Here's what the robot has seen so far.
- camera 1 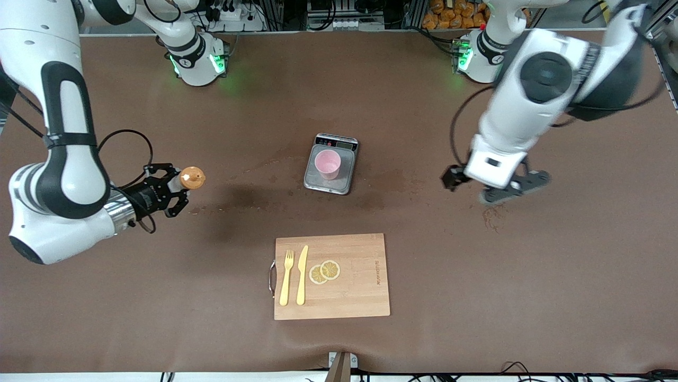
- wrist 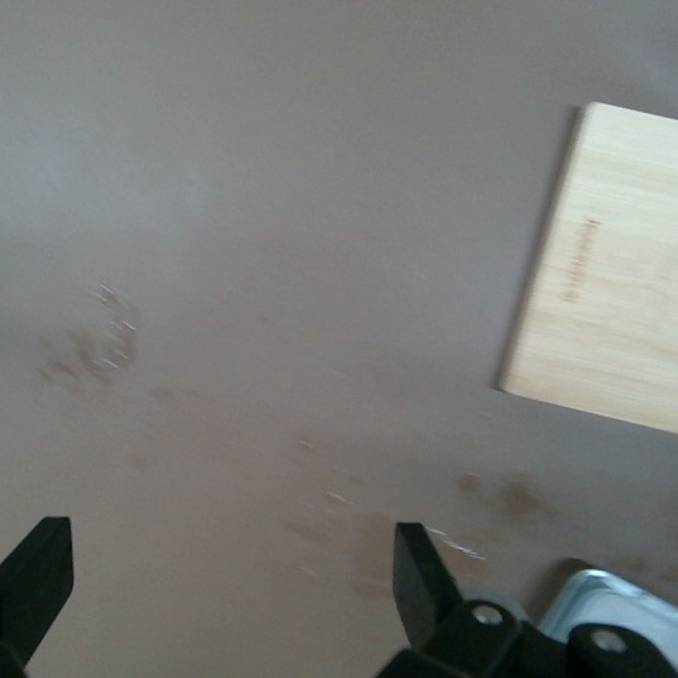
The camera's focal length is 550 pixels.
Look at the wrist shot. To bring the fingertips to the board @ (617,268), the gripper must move 11.6 inches to the right, 3.9 inches up and 11.4 inches forward.
